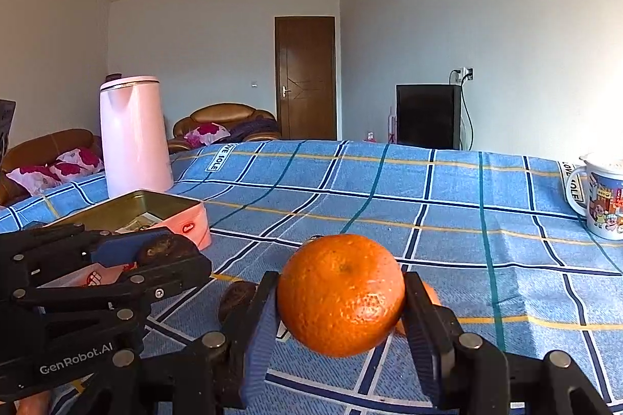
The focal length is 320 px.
[request] Does a 7.8 cm opening suffice to grasp the large orange mandarin at pixel (339, 297) across its width? Yes or no?
[reply] Yes.
[request] Determine whether the large orange mandarin at pixel (339, 297) or the pink kettle at pixel (135, 144) is closer to the camera.
[reply] The large orange mandarin is nearer.
[request] I want to know how far the large orange mandarin at pixel (339, 297) is from the printed mug at pixel (606, 190). No need to be exact.
[reply] roughly 37 cm
